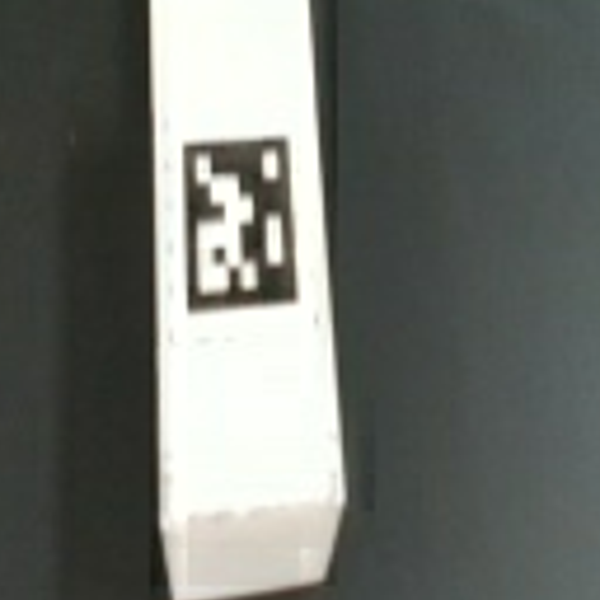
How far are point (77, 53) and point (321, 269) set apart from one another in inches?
2.96

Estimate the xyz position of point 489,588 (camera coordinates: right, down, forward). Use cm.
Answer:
(3.9, 3.3, 15.0)

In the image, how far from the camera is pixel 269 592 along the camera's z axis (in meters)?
0.15

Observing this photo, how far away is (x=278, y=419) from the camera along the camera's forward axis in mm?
125

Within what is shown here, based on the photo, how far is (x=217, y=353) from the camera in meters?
0.13

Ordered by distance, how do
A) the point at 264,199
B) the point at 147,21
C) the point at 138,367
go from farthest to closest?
the point at 147,21 → the point at 138,367 → the point at 264,199

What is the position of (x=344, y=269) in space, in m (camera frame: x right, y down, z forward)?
(0.010, -0.004, 0.166)

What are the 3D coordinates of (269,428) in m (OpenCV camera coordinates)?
(-0.005, 0.012, 0.125)

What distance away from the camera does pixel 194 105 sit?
0.14m

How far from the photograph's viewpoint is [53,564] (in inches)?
5.71

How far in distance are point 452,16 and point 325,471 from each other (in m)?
0.09

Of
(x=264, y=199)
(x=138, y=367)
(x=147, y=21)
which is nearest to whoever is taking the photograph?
(x=264, y=199)

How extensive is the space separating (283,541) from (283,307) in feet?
0.08

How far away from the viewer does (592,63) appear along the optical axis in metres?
0.18

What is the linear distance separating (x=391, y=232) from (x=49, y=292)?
0.08m

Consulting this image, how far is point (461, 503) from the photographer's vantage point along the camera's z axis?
6.08 inches

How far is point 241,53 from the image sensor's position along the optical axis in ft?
0.47

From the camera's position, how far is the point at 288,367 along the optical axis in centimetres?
12.8

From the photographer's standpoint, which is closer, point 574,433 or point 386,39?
point 574,433

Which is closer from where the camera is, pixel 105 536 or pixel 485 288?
pixel 105 536

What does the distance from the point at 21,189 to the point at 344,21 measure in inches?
3.10
